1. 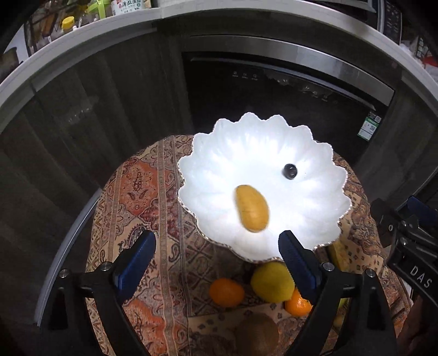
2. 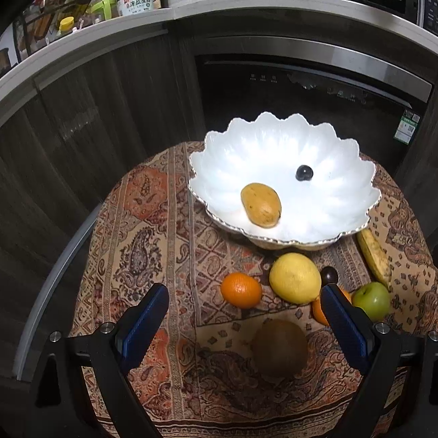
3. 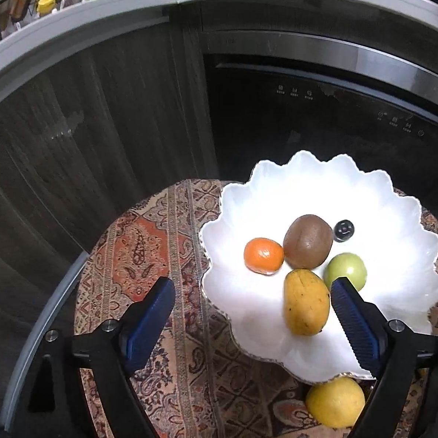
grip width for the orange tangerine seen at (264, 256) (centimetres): 4.4
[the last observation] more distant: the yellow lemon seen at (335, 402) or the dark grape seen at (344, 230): dark grape
